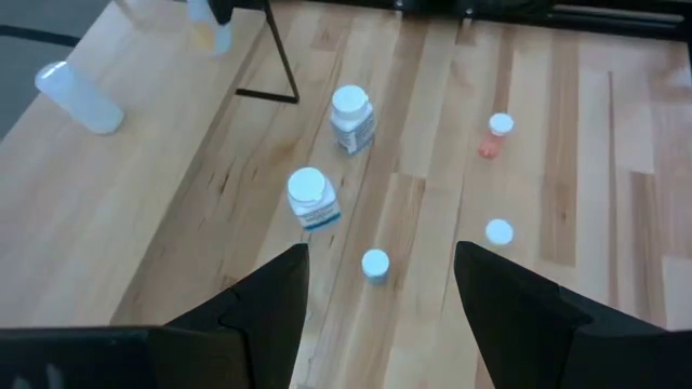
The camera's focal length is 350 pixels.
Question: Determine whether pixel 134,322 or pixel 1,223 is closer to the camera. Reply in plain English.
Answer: Depth-wise, of pixel 134,322 and pixel 1,223, the nearer is pixel 1,223.

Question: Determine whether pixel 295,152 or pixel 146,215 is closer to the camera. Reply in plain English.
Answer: Depth-wise, of pixel 295,152 and pixel 146,215, the nearer is pixel 146,215.

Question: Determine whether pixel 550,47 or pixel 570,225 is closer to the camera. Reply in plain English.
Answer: Depth-wise, of pixel 550,47 and pixel 570,225, the nearer is pixel 570,225.

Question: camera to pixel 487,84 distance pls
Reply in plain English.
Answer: Along the camera's viewing axis, pixel 487,84 is 49.8 centimeters out.

